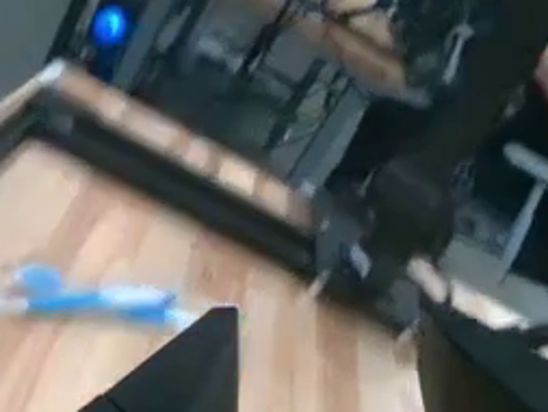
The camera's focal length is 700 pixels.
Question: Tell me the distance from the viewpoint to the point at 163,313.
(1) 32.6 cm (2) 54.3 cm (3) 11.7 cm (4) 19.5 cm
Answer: (2) 54.3 cm

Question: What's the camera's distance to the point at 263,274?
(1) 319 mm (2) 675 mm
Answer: (2) 675 mm

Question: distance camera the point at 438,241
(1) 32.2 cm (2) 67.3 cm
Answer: (2) 67.3 cm

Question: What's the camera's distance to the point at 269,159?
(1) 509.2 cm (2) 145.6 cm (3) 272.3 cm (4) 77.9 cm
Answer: (3) 272.3 cm

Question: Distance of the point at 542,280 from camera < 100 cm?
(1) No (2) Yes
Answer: (1) No

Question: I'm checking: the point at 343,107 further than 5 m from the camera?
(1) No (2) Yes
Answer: (1) No

